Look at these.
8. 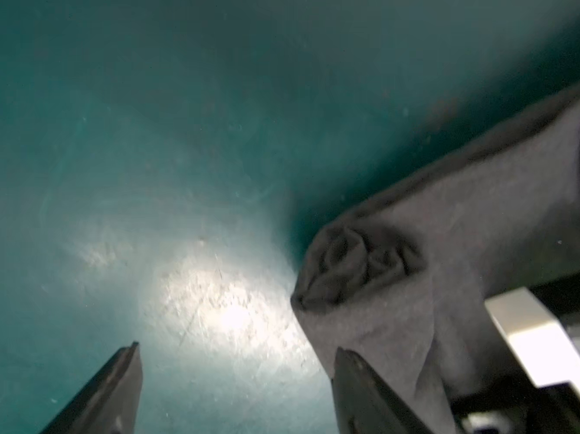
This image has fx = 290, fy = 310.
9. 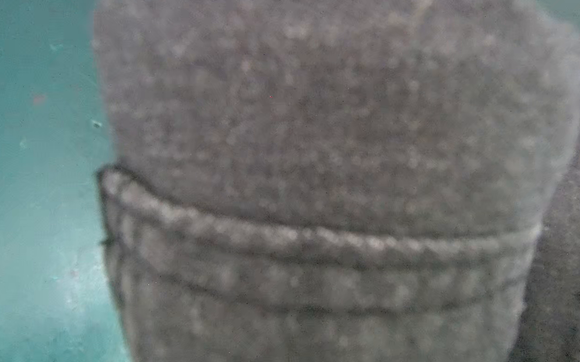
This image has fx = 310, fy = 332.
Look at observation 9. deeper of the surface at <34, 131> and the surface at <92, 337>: The surface at <92, 337>.
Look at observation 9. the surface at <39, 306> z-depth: 11 cm.
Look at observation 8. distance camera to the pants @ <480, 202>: 18 cm.
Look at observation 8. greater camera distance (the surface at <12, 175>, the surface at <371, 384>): The surface at <12, 175>.
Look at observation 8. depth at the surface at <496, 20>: 17 cm.
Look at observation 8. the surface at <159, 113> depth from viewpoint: 14 cm.
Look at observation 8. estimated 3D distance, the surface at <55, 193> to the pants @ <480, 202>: 23 cm.
